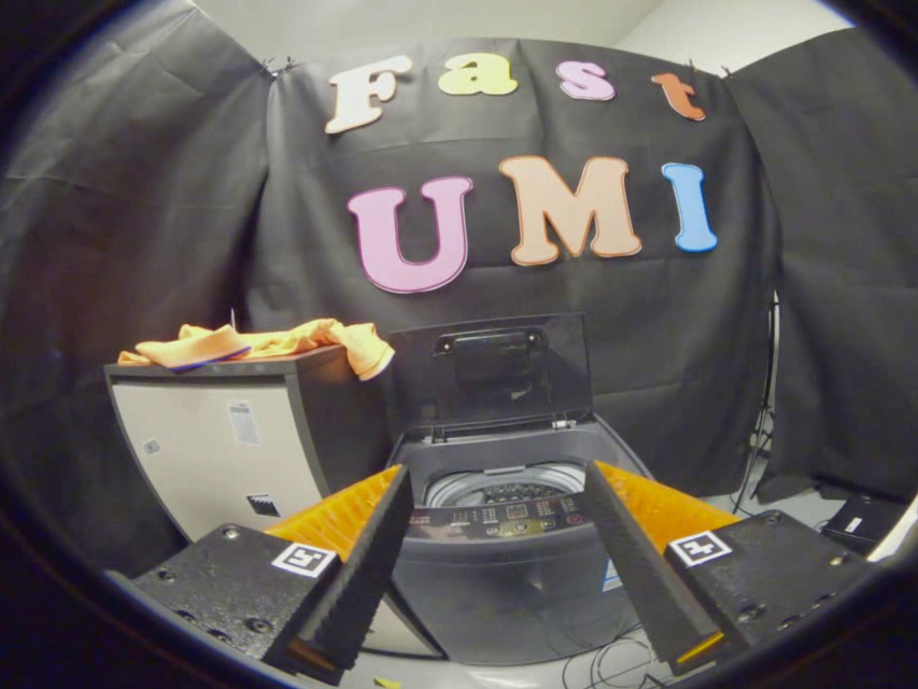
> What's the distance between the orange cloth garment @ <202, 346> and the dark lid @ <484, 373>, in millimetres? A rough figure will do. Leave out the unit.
440
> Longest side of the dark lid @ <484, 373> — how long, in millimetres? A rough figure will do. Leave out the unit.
348
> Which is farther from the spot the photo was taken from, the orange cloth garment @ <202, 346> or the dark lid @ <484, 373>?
dark lid
